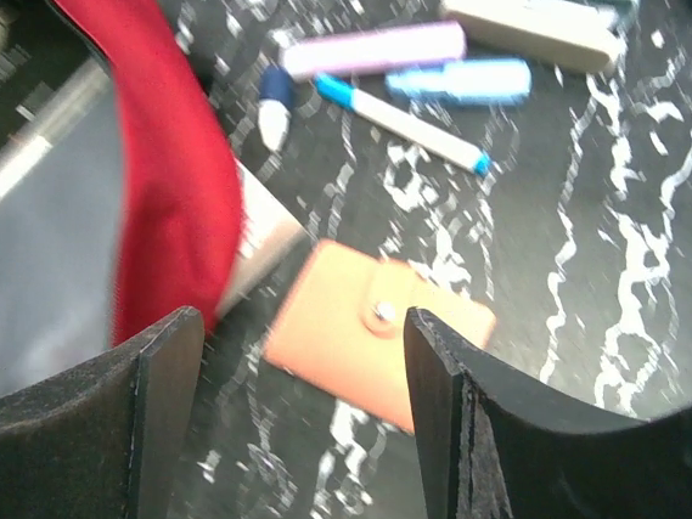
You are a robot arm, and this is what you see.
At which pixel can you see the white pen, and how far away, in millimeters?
x=406, y=127, 324 millimetres
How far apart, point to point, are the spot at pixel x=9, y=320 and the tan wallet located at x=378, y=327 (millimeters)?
222
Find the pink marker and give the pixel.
x=373, y=49
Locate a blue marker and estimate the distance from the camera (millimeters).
x=455, y=80, 320 millimetres
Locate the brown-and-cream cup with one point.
brown-and-cream cup not found
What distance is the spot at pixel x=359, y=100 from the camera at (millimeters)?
333
